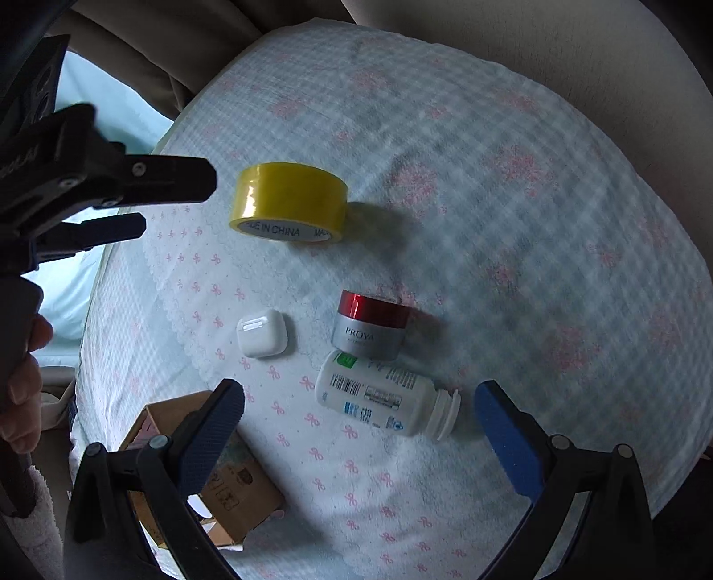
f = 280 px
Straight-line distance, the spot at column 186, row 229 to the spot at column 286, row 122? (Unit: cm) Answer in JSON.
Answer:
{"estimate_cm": 20.4}
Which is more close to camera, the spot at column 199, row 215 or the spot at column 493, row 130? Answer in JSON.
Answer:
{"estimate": "spot at column 493, row 130"}
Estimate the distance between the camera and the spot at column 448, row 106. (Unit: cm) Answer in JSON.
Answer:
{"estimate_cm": 20.6}
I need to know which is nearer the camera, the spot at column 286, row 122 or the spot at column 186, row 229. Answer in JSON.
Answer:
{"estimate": "spot at column 286, row 122"}
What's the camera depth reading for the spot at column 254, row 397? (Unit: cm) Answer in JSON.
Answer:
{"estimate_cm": 27.2}
